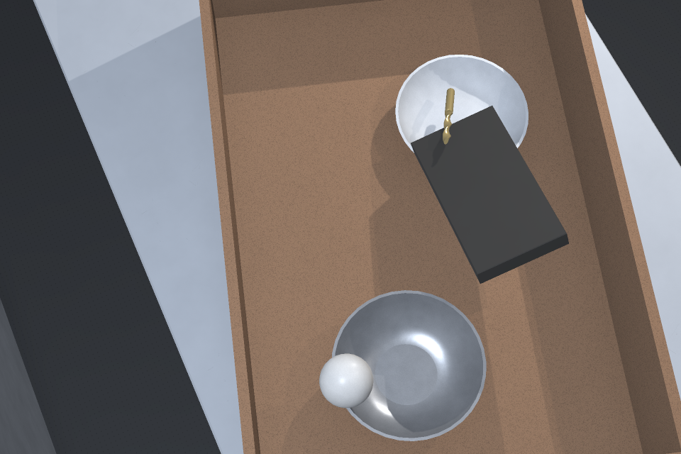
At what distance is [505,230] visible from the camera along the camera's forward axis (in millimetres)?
1108

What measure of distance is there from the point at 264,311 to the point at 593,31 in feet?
1.667

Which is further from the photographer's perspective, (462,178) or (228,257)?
(462,178)

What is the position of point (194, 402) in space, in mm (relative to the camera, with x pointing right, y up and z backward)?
(-258, -310, -1982)

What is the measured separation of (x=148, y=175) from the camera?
1.237m

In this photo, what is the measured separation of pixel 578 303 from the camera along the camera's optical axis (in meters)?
1.183

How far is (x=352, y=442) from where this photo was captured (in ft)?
3.696

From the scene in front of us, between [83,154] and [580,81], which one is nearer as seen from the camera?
[580,81]

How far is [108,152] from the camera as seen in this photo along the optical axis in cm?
124.8

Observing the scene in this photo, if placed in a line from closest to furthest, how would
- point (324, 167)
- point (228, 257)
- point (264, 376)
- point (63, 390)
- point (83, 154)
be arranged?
point (228, 257) → point (264, 376) → point (324, 167) → point (63, 390) → point (83, 154)

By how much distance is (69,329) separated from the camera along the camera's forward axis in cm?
203.0

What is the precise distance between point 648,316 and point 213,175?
48.6 centimetres

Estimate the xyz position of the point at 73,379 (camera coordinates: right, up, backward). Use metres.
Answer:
(-0.474, -0.270, -1.996)

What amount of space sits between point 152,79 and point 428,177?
34.8 centimetres

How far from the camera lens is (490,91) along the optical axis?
126.5 centimetres

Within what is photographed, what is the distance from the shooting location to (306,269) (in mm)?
1195

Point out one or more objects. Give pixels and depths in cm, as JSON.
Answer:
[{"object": "bowl", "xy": [414, 364], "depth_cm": 115.3}]

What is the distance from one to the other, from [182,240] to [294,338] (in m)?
0.164
